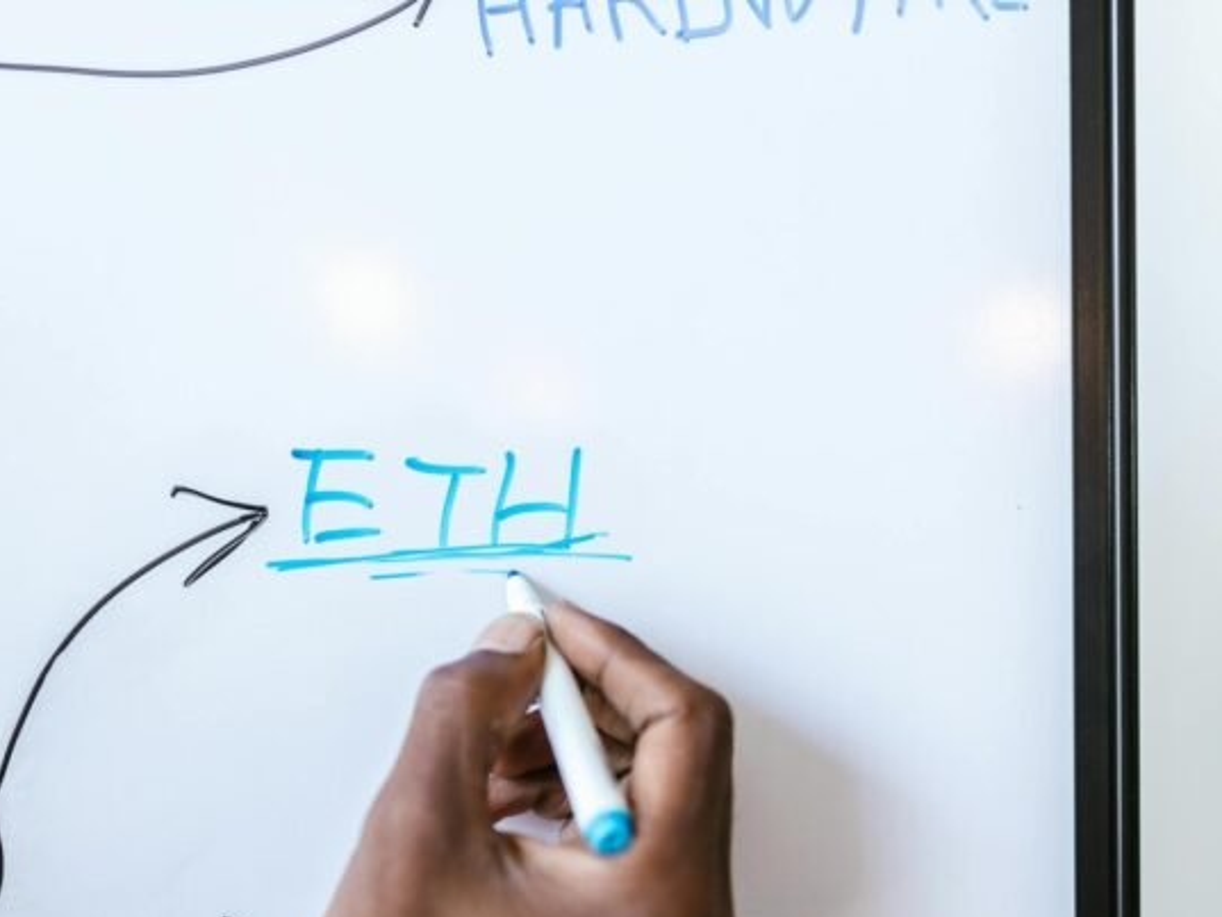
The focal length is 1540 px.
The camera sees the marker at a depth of 57.6 cm.
